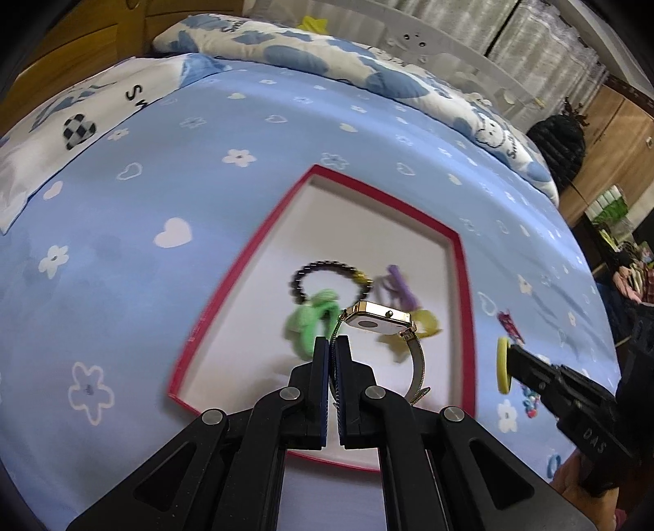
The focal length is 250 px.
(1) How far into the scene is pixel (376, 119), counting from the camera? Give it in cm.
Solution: ~52.5 cm
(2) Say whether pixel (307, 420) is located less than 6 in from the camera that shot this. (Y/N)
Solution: Y
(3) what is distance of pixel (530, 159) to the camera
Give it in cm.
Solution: ~83.0 cm
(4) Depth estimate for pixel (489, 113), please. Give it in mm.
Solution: ~820 mm
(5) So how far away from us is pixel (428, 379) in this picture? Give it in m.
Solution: ~0.199 m
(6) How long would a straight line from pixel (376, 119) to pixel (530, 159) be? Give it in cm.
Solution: ~92.9 cm
